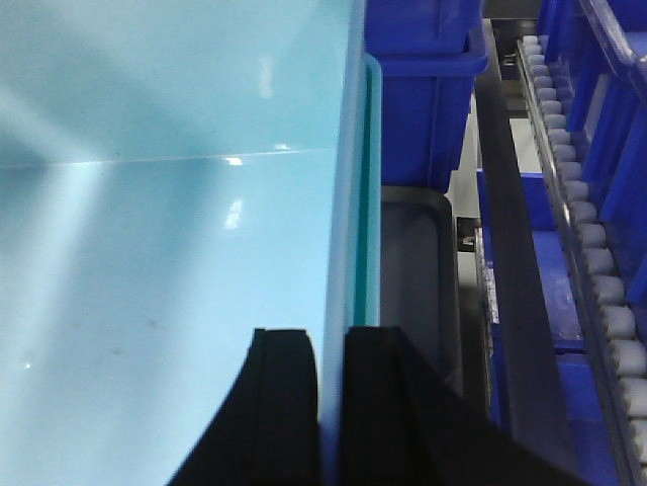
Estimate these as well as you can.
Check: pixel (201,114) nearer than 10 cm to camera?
no
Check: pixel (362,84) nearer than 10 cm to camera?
no
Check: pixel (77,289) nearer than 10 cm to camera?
no
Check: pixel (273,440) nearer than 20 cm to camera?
yes
